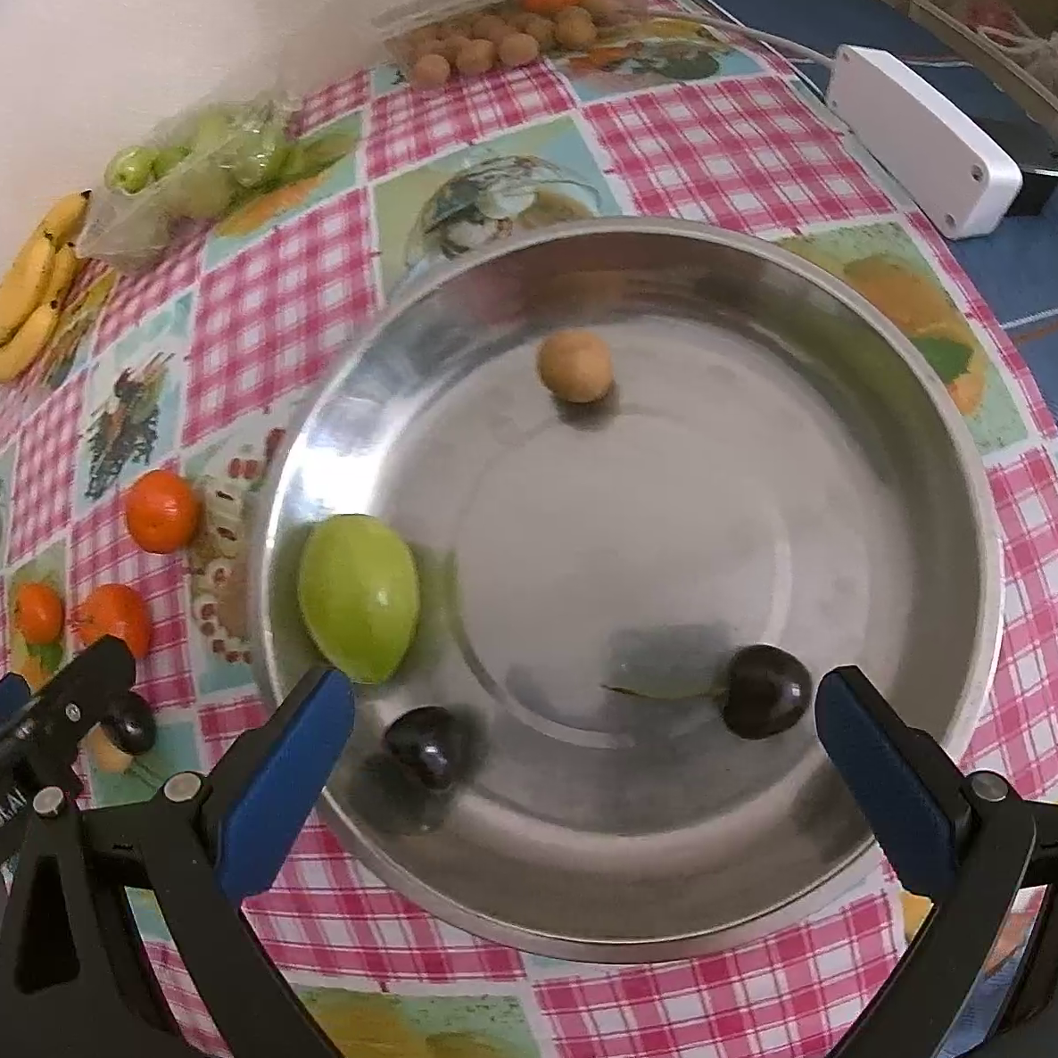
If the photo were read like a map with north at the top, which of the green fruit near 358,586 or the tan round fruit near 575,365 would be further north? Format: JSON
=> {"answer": "the tan round fruit"}
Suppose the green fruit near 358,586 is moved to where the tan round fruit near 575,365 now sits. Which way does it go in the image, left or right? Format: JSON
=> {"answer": "right"}
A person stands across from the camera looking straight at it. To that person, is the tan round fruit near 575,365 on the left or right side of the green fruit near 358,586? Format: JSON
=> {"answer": "left"}
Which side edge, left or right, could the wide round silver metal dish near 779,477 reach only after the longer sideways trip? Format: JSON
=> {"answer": "left"}
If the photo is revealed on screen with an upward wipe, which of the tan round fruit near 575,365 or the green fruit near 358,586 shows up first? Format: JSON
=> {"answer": "the green fruit"}
